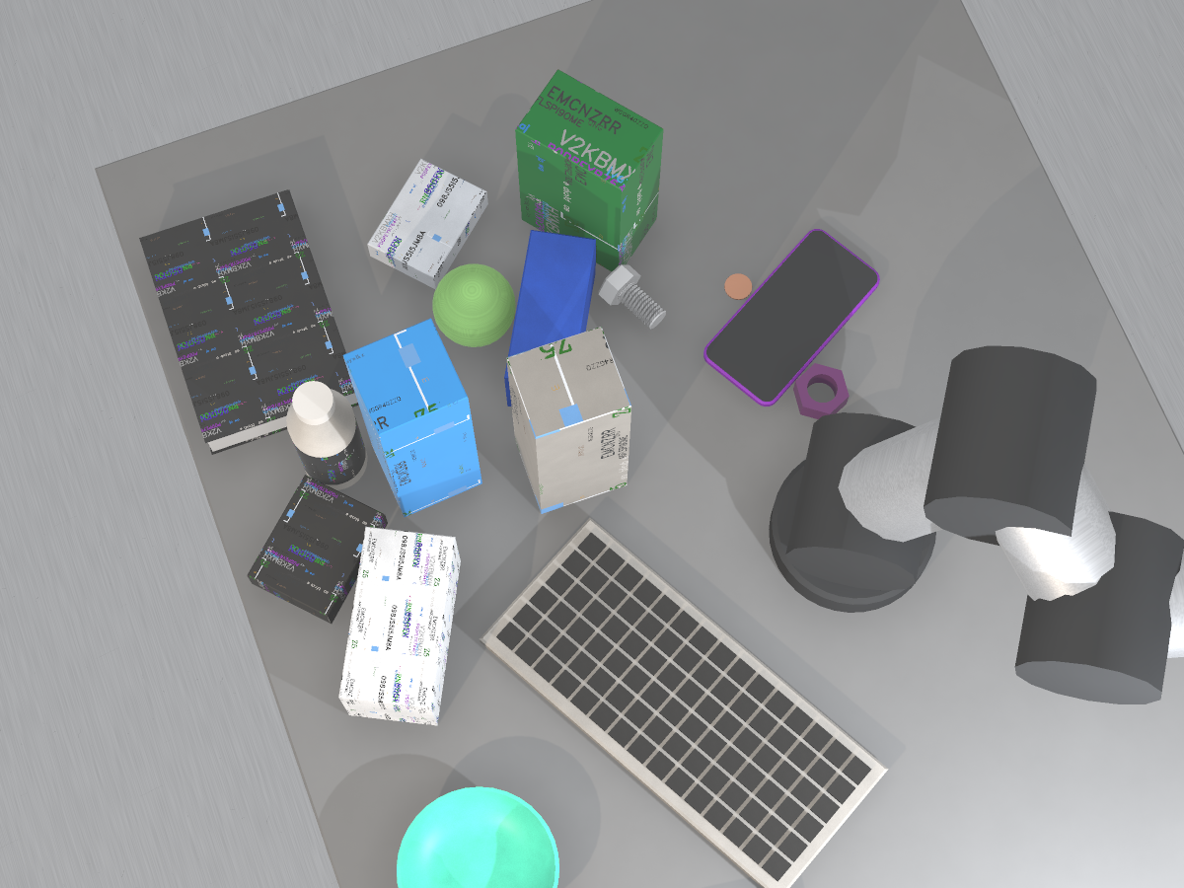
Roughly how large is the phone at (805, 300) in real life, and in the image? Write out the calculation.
True size ≈ 15.1 cm
Edge pixels: (733, 383), (849, 250)
Apparent size = sqrt((849 - 733)^2 + (383 - 250)^2) = 176 px
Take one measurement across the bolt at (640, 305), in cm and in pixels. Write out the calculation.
True size ≈ 5.6 cm
Edge pixels: (609, 274), (658, 323)
Apparent size = sqrt((658 - 609)^2 + (323 - 274)^2) = 69 px
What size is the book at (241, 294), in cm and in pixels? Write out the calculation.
True size ≈ 19.0 cm
Edge pixels: (215, 213), (285, 428)
Apparent size = sqrt((285 - 215)^2 + (428 - 213)^2) = 226 px
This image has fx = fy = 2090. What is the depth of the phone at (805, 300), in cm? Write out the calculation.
Depth = focal length * true size / apparent size = 2090 * 15.1 / 176 = 179.3 cm
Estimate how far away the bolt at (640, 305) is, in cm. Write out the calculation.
Depth = focal length * true size / apparent size = 2090 * 5.6 / 69 = 169.6 cm
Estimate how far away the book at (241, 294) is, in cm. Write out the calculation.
Depth = focal length * true size / apparent size = 2090 * 19.0 / 226 = 175.7 cm
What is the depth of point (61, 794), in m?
2.304
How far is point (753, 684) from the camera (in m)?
1.600
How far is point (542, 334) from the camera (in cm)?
162.8
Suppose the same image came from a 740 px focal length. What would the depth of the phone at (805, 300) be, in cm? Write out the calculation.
Depth = focal length * true size / apparent size = 740 * 15.1 / 176 = 63.5 cm
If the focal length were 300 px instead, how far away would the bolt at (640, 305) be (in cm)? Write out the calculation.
Depth = focal length * true size / apparent size = 300 * 5.6 / 69 = 24.3 cm
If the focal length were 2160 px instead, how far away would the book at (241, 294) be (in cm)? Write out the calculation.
Depth = focal length * true size / apparent size = 2160 * 19.0 / 226 = 181.6 cm
